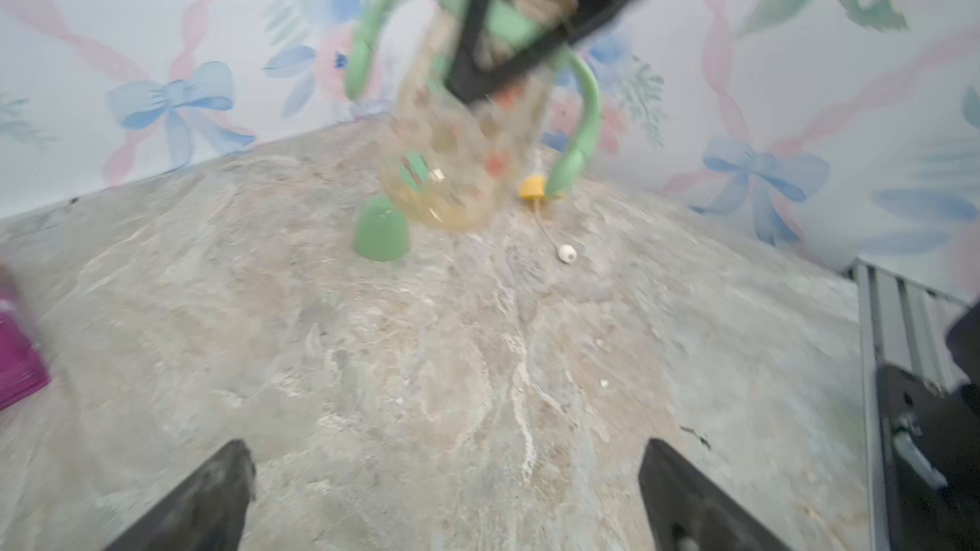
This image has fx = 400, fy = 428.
[request] Do the fingers need to come up or go down in the wrist cam's view to aim at the baby bottle at (x=459, y=153)?
[a] down
[b] up
[reply] [b] up
[request] Compared with the jaws, is the small white bead at (x=566, y=252) on the left or the right?
[a] left
[b] right
[reply] [b] right
[request] I need to center on the mint-green dome cap at (x=382, y=236). Shift left or right?
[a] right
[b] left
[reply] [b] left
[request] Determine if the end effector, advanced 0.07 m along its pointing direction, would still be short of the baby bottle at (x=459, y=153).
[a] No
[b] Yes
[reply] [b] Yes
[request] what's the side-to-side gap from the fingers to the baby bottle at (x=459, y=153)
[reply] right: 0.005 m
